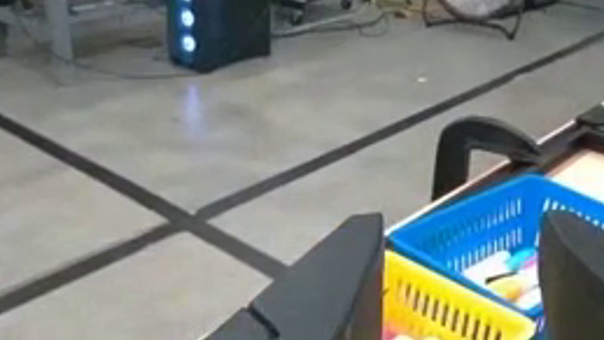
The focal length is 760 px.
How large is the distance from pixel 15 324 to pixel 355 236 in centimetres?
202.9

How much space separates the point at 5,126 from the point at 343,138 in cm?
134.1

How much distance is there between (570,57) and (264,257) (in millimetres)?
2532

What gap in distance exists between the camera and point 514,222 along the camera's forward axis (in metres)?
0.550

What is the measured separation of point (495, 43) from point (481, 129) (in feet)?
12.291

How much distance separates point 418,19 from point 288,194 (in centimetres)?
250.5

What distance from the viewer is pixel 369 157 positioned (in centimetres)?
287.8

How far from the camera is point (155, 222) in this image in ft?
7.961

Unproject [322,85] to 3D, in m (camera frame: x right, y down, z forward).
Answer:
(0.110, -0.412, 3.652)

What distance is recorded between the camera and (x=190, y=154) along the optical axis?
9.545 ft

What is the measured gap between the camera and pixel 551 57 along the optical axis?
4021mm

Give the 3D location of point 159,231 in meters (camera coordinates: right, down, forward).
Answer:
(-0.421, 0.184, 2.379)

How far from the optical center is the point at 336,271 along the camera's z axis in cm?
8.5

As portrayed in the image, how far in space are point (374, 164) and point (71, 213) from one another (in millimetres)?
1058

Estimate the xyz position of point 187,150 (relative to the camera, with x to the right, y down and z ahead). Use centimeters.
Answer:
(-42.3, -7.9, 295.6)

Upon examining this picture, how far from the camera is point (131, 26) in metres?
4.646

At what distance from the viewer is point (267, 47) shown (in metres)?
4.153

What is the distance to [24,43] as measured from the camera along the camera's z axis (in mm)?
4297
